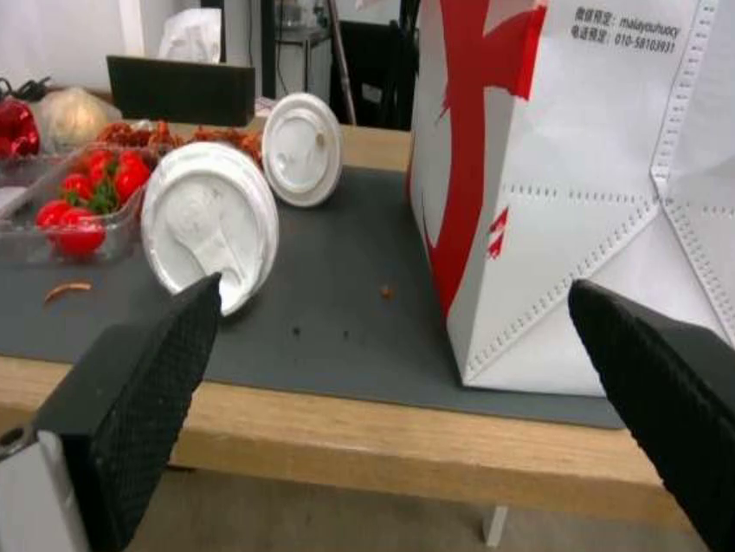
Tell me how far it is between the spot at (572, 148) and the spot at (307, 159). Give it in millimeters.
293 millimeters
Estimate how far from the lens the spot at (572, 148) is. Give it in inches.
8.4 inches
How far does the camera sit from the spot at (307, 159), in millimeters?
450 millimeters
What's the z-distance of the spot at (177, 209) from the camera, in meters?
0.272 meters
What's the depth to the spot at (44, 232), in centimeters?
32.4 centimeters
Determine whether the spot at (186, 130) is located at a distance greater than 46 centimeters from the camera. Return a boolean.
true
